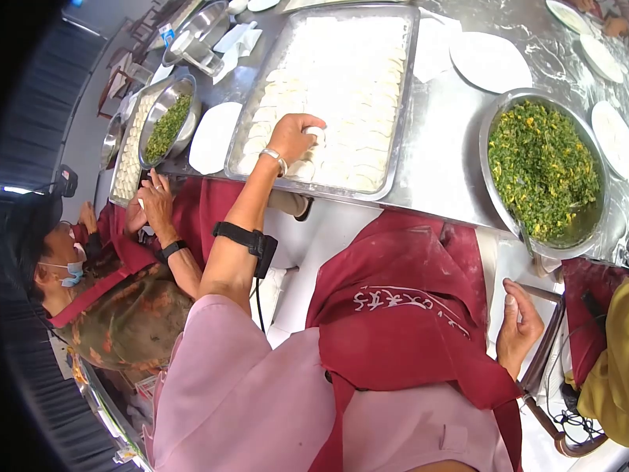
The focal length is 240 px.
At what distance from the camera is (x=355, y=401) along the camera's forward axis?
15.6 cm

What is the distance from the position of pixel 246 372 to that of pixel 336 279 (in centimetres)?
29.5

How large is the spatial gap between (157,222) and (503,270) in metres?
1.252

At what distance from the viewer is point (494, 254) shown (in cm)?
40.4

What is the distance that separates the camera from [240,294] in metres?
0.304

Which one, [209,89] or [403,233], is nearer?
[403,233]

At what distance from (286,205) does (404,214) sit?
1.672 ft

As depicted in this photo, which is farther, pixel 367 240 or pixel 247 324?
pixel 367 240

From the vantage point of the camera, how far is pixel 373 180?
38.3cm

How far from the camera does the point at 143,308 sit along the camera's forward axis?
1.254 ft

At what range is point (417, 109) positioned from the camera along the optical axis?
14.78 inches

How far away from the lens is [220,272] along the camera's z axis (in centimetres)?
28.7

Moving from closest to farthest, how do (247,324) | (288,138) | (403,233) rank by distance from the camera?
(247,324) < (288,138) < (403,233)

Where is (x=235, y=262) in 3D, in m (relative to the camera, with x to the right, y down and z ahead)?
(-0.101, 0.033, 0.298)

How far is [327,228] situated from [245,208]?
73.6 centimetres

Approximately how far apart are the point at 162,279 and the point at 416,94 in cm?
64.6

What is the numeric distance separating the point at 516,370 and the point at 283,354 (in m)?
0.324

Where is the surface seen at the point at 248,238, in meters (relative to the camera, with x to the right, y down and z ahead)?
(-0.088, 0.004, 0.315)

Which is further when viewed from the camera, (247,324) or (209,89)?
(209,89)

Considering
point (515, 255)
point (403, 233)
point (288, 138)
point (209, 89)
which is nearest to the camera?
point (288, 138)

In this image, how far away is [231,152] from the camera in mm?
467

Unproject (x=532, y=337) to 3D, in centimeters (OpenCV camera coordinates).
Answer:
(28.1, 14.0, 20.2)

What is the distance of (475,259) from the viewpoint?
40.5 centimetres
